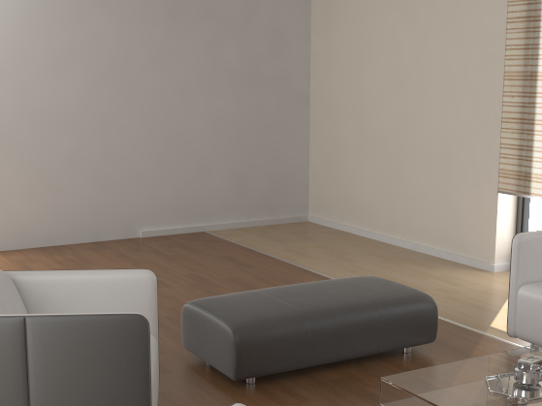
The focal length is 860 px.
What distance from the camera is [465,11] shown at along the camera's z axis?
6881mm

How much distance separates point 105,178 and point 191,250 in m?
1.10

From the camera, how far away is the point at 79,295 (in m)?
3.89

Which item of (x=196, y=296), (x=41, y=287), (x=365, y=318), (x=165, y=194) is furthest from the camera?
(x=165, y=194)

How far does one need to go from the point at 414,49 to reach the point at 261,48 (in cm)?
174

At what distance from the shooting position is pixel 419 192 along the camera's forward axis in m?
7.52

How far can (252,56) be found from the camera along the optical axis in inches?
335

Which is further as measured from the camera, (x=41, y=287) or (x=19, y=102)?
(x=19, y=102)

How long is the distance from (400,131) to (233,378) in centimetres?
401

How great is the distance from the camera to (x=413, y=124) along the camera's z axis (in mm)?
7525

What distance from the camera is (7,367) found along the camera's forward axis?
10.5ft

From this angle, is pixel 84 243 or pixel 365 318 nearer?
pixel 365 318

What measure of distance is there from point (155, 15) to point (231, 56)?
863 mm

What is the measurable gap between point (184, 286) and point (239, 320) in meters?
2.08

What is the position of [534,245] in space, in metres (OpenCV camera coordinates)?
(1.49, 0.24, 4.88)

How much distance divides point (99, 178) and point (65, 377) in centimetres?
481

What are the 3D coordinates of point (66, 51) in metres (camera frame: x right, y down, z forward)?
(-1.80, -1.33, 7.57)

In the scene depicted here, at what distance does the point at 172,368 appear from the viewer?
4537 millimetres

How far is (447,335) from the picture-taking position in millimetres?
5142

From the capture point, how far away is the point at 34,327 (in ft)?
10.4

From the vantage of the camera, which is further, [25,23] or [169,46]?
[169,46]

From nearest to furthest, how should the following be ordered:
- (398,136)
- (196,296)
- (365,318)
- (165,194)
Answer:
(365,318) < (196,296) < (398,136) < (165,194)

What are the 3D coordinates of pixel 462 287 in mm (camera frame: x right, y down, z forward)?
(1404, 618, 6308)
